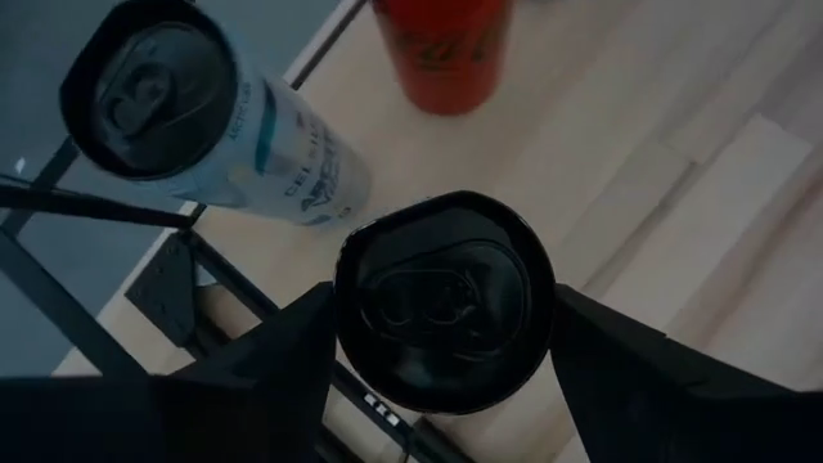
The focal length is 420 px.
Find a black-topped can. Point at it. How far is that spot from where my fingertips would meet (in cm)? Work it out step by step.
Where the fingertips would meet: pixel (453, 308), depth ≈ 11.0 cm
Black-topped can: pixel (446, 302), depth ≈ 10.1 cm
Ahead = object depth − fingertip depth = 10.1 − 11.0 = -0.9 cm
Right of the fingertips ≈ -0.2 cm
Down from the fingertips ≈ -0.3 cm
Distance = √(ahead² + right² + down²) = √((-0.9)² + (-0.2)² + (-0.3)²) = 1.0 cm
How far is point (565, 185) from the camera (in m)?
0.25
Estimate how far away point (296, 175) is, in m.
0.16
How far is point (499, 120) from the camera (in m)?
0.26
